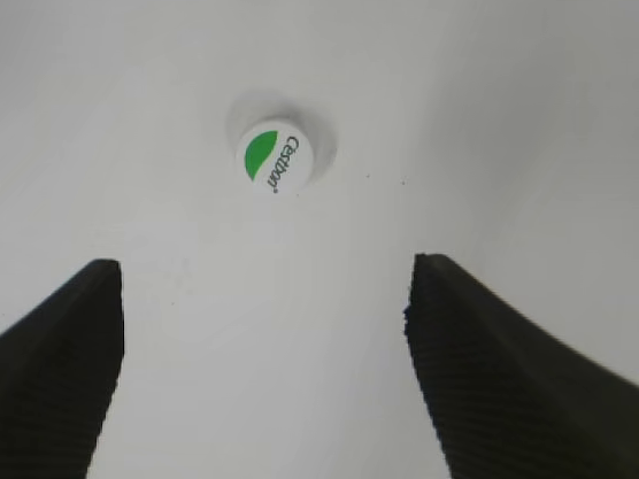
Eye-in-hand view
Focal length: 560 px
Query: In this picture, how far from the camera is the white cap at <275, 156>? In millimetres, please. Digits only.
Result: 208
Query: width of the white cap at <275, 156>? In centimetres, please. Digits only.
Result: 2.9
